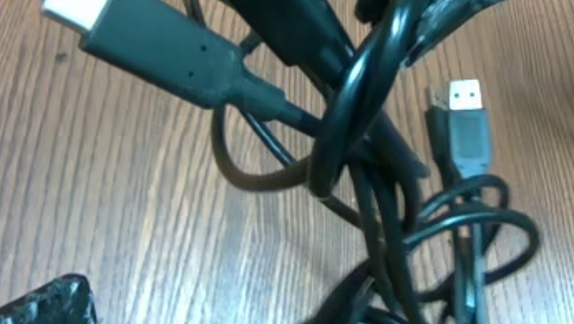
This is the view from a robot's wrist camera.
Operator: Can you estimate how far the surface at x=168, y=118 is from the surface at x=120, y=125? Tell me briefly.
Robot: Close to 1.3 inches.
Operator: Can you estimate how far the surface at x=135, y=90 is from the surface at x=312, y=72? Tell me briefly.
Robot: Close to 13.8 inches.
Operator: Can you estimate how far the surface at x=214, y=15 is from the surface at x=155, y=301? Tell me briefly.
Robot: Close to 9.0 inches.
Operator: depth check: the surface at x=168, y=118 vs the surface at x=183, y=54, which is farther
Tell me briefly.
Robot: I'd go with the surface at x=168, y=118.
Operator: closer to camera: the surface at x=135, y=90 or the surface at x=312, y=72? Tell me briefly.
Robot: Should be the surface at x=312, y=72.
Operator: As seen in the photo, which lies farther from the camera: the surface at x=155, y=301 or the surface at x=214, y=15? Tell me briefly.
Robot: The surface at x=214, y=15.
Operator: How far away does the surface at x=120, y=125 sit from the point where this was shot? Tell me briefly.
Robot: I'd say 16.3 inches.
